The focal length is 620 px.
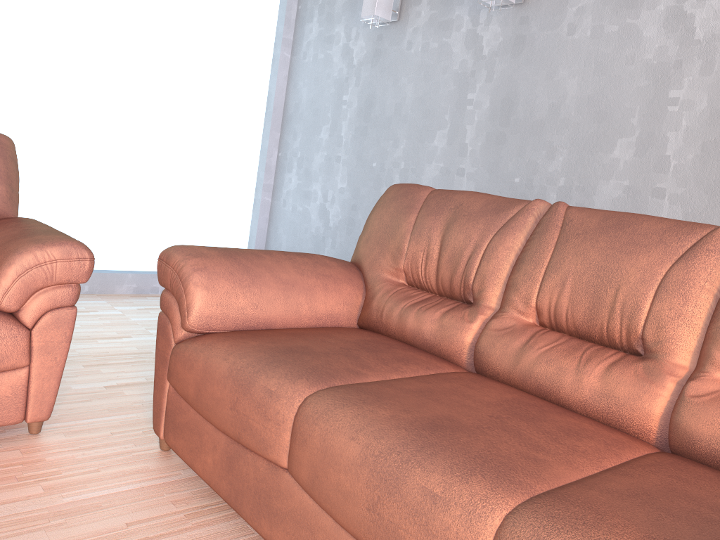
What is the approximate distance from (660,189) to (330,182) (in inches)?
85.2

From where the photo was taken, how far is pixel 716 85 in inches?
93.8

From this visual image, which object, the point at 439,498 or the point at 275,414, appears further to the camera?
the point at 275,414

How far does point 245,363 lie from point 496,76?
2207mm

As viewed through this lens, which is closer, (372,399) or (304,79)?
(372,399)

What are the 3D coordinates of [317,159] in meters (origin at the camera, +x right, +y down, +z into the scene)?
(-0.29, -0.76, 4.25)

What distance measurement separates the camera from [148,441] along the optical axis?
6.65 feet

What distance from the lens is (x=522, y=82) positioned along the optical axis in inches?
120

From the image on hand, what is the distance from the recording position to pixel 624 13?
8.74ft

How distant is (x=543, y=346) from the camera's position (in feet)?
5.37

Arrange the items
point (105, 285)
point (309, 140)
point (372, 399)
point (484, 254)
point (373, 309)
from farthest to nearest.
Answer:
point (309, 140), point (105, 285), point (373, 309), point (484, 254), point (372, 399)

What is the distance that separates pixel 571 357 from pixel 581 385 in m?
0.09

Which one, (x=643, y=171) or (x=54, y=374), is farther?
(x=643, y=171)

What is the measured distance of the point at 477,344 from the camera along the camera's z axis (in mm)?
1773

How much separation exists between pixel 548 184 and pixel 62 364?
2166mm

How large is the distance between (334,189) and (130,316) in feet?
4.90

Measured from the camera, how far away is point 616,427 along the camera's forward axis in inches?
57.6

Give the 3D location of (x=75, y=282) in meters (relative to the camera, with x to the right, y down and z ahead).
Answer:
(-0.88, 0.04, 1.92)

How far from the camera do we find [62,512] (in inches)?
61.8

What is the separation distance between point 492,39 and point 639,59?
811 millimetres

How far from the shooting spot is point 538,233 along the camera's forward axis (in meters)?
1.83

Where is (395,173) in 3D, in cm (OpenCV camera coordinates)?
(21, -57, 368)

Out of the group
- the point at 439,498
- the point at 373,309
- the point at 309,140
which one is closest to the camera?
the point at 439,498
